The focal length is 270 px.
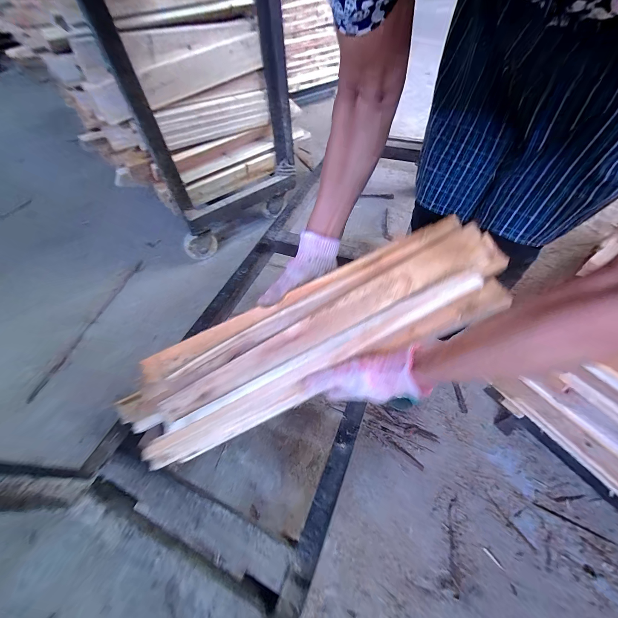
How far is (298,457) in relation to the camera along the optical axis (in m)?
0.643

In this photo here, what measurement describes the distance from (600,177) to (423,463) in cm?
60.2

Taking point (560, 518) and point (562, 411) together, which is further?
point (560, 518)

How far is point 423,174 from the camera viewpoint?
45.3 cm

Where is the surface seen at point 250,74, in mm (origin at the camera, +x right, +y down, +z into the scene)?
(-166, -668, 775)

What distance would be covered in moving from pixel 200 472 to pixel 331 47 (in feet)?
6.932

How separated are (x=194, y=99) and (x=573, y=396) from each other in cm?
108.5

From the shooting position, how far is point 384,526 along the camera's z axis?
0.564 metres

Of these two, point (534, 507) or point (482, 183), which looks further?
point (534, 507)

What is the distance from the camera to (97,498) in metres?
0.450

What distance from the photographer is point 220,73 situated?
2.422 feet

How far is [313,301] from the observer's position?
401 mm

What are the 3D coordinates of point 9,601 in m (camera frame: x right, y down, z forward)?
(-0.571, 0.558, 0.519)

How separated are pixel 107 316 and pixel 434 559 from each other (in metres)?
1.087

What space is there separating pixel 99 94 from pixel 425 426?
1081 mm

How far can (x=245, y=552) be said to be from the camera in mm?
404

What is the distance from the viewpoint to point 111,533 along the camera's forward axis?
1.384ft

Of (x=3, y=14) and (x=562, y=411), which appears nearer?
(x=562, y=411)

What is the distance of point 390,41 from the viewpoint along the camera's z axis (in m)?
0.279

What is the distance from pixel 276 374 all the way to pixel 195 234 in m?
0.745

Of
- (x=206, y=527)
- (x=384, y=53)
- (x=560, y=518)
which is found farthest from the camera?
(x=560, y=518)

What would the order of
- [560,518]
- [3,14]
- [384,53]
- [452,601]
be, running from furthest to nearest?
[3,14] → [560,518] → [452,601] → [384,53]

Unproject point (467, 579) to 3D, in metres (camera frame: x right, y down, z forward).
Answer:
(0.294, 0.501, 0.505)
